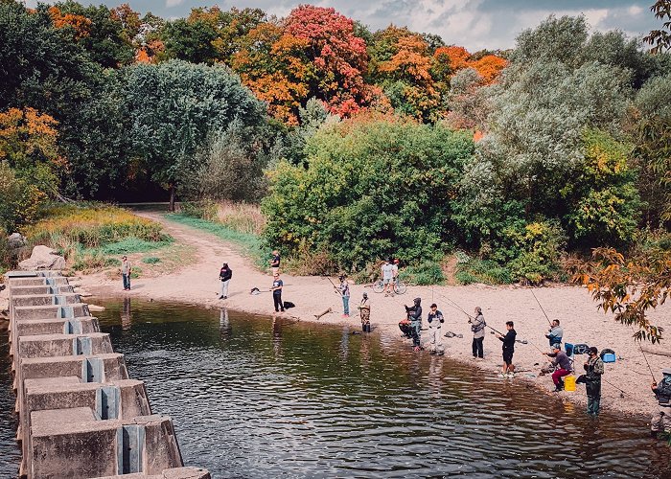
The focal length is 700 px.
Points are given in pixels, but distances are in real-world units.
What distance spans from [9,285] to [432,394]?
1833 centimetres

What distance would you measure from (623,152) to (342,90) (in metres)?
31.1

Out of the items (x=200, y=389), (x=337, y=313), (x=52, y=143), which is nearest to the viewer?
(x=200, y=389)

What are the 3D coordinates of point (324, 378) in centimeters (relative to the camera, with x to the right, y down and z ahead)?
(-33, 420, 2114)

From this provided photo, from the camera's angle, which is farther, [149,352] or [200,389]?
[149,352]

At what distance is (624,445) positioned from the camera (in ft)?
52.3

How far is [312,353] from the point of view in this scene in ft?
78.8

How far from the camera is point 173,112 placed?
53.8 meters

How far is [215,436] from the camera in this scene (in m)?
16.4

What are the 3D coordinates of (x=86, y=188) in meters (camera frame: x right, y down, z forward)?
(-18.91, -3.90, 53.34)

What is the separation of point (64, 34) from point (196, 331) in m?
34.1

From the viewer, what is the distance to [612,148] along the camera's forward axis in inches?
1422

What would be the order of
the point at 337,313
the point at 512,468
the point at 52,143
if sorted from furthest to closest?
the point at 52,143, the point at 337,313, the point at 512,468

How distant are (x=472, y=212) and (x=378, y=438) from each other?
70.9 feet

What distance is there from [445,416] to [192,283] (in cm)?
2139

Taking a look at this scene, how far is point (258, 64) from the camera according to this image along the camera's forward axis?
204 feet

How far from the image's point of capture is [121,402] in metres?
14.4

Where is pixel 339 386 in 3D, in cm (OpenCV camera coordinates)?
(13, 428, 2041)

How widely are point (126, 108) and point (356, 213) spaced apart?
26.2 metres

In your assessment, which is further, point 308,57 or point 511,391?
point 308,57

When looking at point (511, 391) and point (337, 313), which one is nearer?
point (511, 391)

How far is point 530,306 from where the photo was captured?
29984 mm

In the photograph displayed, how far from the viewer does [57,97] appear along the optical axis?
49.0m
